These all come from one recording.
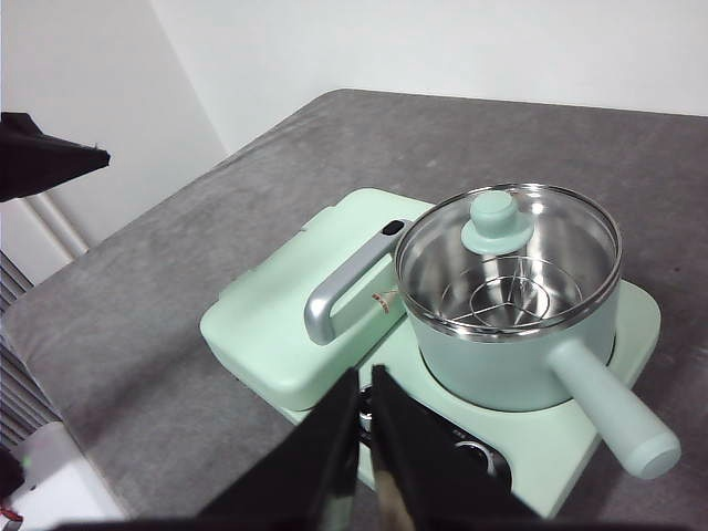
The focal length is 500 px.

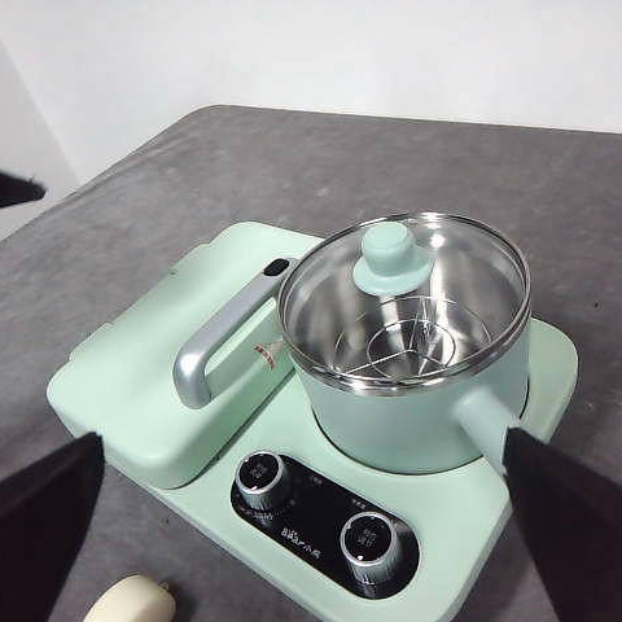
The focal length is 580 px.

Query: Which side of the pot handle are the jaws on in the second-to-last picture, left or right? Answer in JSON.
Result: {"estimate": "left"}
